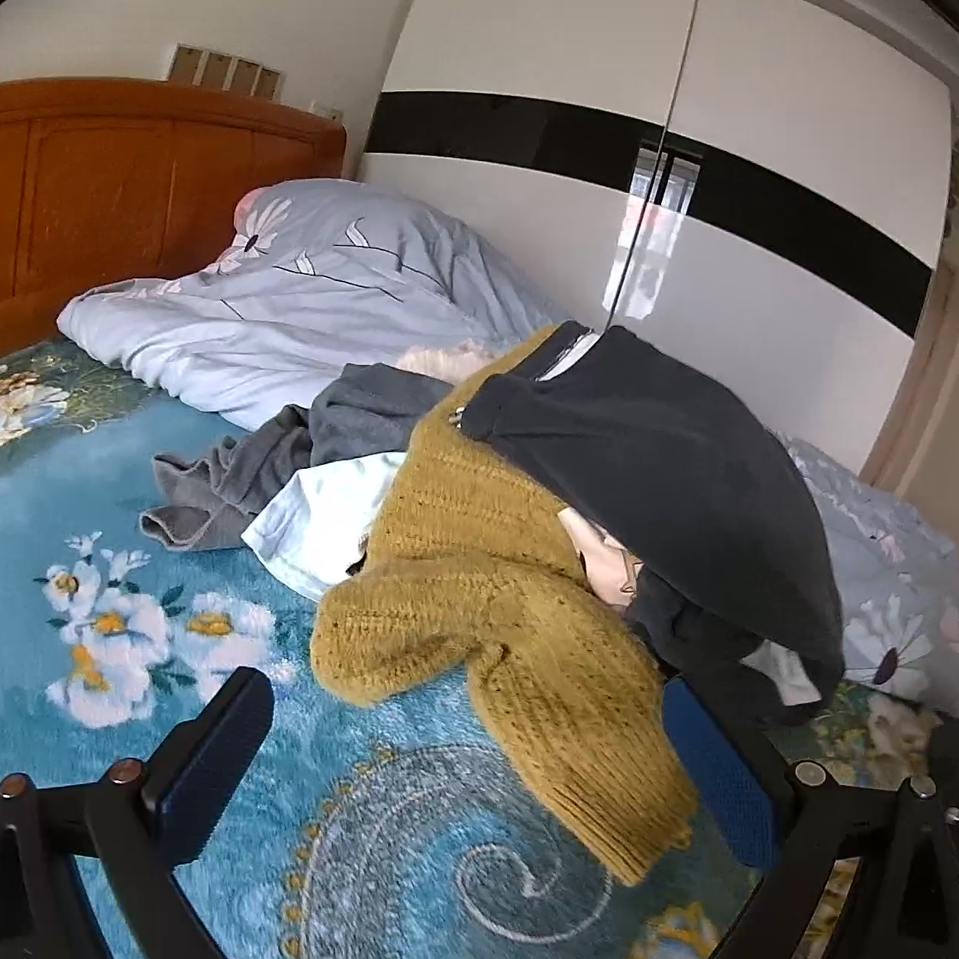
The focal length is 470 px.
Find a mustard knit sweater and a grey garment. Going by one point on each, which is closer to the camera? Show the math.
Mustard knit sweater: pixel (474, 573), depth ≈ 23.8 cm
Grey garment: pixel (372, 407), depth ≈ 32.2 cm
Compare the depths: 23.8 < 32.2
Answer: mustard knit sweater
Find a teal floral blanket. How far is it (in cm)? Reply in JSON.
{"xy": [347, 858], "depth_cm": 16.7}
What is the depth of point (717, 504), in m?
0.230
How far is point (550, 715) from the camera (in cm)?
22.0
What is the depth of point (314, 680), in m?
0.244
